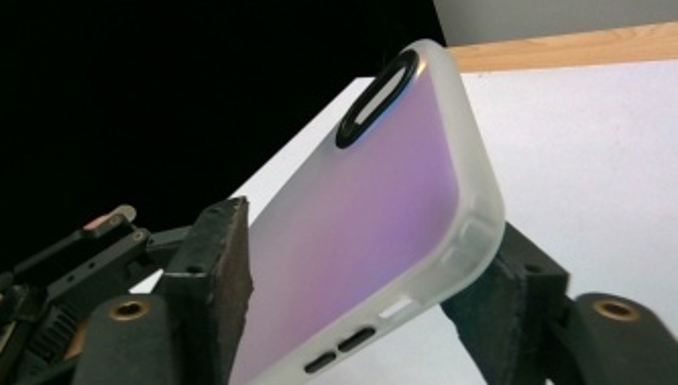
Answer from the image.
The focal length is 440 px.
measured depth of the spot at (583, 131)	34.1 centimetres.
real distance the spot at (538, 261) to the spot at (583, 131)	30.9 centimetres.
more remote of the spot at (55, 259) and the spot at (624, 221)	The spot at (624, 221).
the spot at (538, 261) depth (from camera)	7.5 centimetres.
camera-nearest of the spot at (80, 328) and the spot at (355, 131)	The spot at (355, 131).
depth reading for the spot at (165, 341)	6.0 centimetres.
